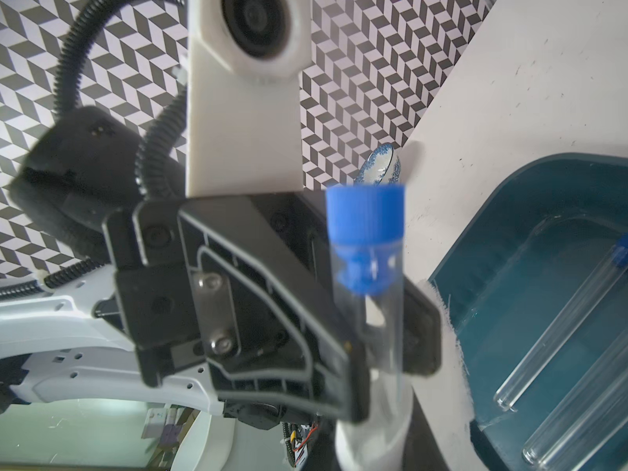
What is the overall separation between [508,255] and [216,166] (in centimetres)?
25.8

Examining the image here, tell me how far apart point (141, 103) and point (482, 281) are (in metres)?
0.572

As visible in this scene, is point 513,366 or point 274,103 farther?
point 513,366

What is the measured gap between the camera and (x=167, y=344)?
104 mm

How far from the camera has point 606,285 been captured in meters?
0.166

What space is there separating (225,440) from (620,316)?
2.373 feet

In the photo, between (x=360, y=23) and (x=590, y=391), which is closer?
(x=590, y=391)

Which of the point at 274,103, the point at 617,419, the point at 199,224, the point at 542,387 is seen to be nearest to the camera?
the point at 199,224

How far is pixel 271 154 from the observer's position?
11.8 cm

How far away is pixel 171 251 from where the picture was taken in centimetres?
9.6

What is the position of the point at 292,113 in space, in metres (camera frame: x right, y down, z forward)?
(-0.008, -0.048, 0.115)

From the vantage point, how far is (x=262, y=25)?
9.0cm

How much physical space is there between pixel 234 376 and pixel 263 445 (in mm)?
527

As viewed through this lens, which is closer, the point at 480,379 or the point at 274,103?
the point at 274,103

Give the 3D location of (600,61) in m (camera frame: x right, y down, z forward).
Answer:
(0.318, -0.183, 0.252)

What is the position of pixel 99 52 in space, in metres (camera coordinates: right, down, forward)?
(-0.317, -0.257, 0.466)

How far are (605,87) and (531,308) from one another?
236 mm

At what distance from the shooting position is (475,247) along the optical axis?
22.5 cm

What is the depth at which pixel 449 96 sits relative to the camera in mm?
481

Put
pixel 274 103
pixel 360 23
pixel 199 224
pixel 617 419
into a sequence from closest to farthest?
pixel 199 224 → pixel 274 103 → pixel 617 419 → pixel 360 23

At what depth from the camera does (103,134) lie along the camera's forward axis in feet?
0.489

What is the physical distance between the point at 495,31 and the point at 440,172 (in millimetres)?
291

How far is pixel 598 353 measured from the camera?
15.4 centimetres
